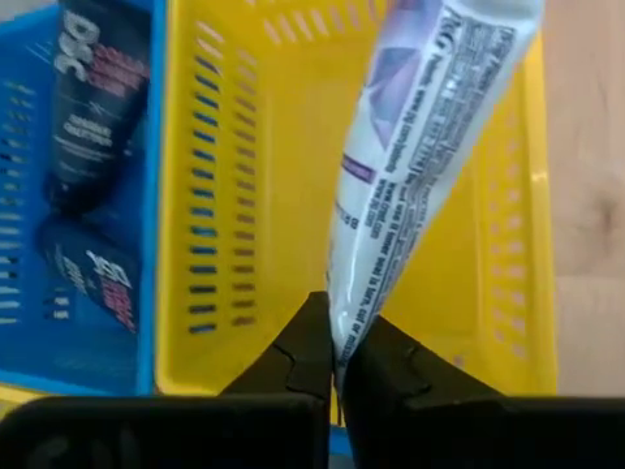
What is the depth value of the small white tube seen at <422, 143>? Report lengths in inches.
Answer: The small white tube seen at <422, 143> sits about 2.6in away.
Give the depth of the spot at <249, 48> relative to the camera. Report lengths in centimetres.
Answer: 17.9cm, roughly.
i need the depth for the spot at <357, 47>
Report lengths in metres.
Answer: It's about 0.176m away.
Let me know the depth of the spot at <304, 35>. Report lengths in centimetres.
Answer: The camera is 17.7cm from the spot at <304, 35>.
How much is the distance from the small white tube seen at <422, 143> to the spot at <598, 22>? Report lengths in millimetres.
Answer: Roughly 131mm.
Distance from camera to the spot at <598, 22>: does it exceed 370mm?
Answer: nope
